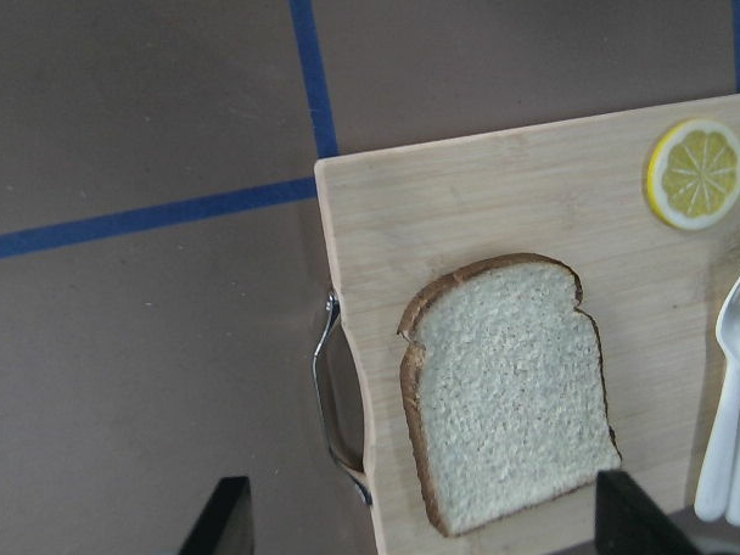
checking depth order, the spot at pixel x=49, y=273 or the lemon slice at x=694, y=173 nearer the camera?
Answer:
Of the two, the spot at pixel x=49, y=273 and the lemon slice at x=694, y=173, the one nearest the camera is the spot at pixel x=49, y=273.
From the lemon slice at x=694, y=173, how far is the spot at pixel x=500, y=424?
Answer:
The estimated distance from the spot at pixel x=500, y=424 to the lemon slice at x=694, y=173 is 166 mm.
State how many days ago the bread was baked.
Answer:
I can't tell from the photo how many days ago the bread was baked.
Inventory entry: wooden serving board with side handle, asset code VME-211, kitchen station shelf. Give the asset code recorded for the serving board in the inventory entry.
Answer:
VME-211
The spot at pixel x=717, y=532 and the spot at pixel x=422, y=157: which one is nearer to the camera?
Answer:
Comparing the spot at pixel x=717, y=532 and the spot at pixel x=422, y=157, the smaller distance from the camera belongs to the spot at pixel x=422, y=157.
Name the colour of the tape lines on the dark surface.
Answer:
Blue
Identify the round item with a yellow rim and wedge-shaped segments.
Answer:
It is a lemon slice.
